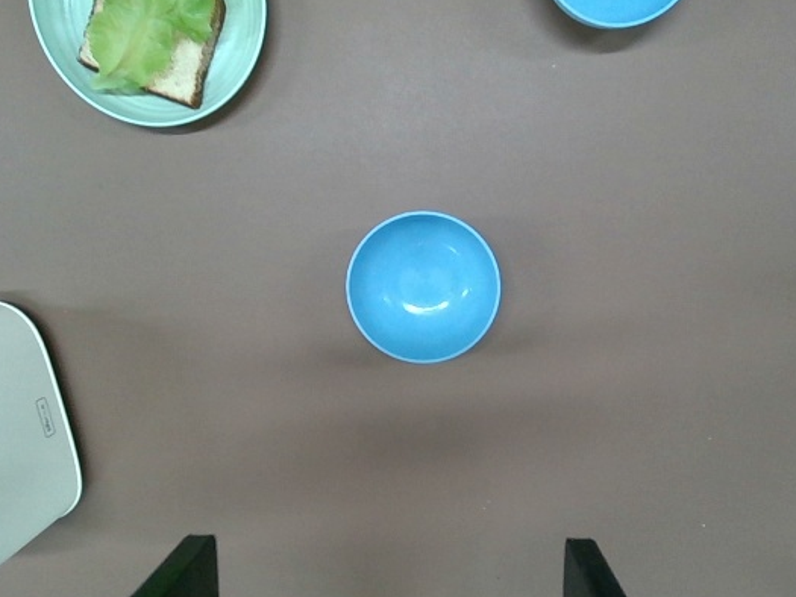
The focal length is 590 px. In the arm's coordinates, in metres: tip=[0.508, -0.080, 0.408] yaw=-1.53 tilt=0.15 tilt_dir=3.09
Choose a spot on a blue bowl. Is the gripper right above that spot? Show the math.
Blue bowl: at (423, 276)
Spot straight below the gripper: (425, 296)
Gap right in the picture ≈ -0.002 m
Gap up in the picture ≈ 0.018 m
Picture right, in the arm's axes = (cos(yaw), sin(yaw)) = (cos(-1.53), sin(-1.53)) = (0.041, -0.999)
Picture up, in the arm's axes = (-sin(yaw), cos(yaw)) = (0.999, 0.041)
Move = gap right × picture right + gap up × picture up = -0.002 × (0.041, -0.999) + 0.018 × (0.999, 0.041) = (0.018, 0.003) m
Target = tip + move = (0.508, -0.080) + (0.018, 0.003) = (0.526, -0.077) m
Distance to move = √(0.018² + 0.003²) = 0.018 m
Lined up (within 0.02 m)? 0.018 < 0.02, so yes
